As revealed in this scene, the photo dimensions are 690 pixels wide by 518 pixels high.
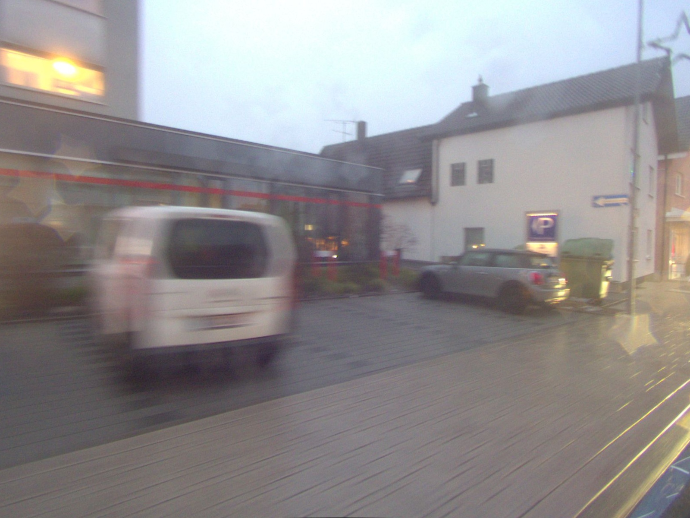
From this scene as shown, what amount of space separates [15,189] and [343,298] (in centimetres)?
840

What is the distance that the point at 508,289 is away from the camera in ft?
32.6

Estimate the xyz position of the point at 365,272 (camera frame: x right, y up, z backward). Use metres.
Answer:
(0.65, -0.40, -13.37)

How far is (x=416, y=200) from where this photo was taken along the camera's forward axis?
2038cm

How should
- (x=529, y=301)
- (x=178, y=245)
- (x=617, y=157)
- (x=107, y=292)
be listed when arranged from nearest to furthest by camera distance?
(x=107, y=292), (x=178, y=245), (x=529, y=301), (x=617, y=157)

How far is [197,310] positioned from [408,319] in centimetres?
496

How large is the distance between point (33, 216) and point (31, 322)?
12.5ft

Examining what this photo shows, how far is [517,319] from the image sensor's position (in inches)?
344

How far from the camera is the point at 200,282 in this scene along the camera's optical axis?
4128 mm

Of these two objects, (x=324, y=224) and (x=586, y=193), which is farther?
(x=586, y=193)

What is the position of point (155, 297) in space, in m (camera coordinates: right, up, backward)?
(-1.77, -0.34, -3.99)

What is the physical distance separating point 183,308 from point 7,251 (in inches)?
208

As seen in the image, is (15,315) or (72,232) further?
(72,232)

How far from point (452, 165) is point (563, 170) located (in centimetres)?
466

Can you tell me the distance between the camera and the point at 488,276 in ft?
33.5

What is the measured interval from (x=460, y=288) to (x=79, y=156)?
965 cm

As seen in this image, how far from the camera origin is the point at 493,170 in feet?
58.9

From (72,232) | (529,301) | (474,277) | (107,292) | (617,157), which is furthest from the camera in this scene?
(617,157)

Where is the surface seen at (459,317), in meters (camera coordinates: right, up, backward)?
(2.32, -1.14, -8.72)

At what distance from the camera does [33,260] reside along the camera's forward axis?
7237 millimetres

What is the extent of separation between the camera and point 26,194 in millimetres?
9890

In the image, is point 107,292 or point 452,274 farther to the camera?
point 452,274

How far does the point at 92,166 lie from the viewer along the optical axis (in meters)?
10.3
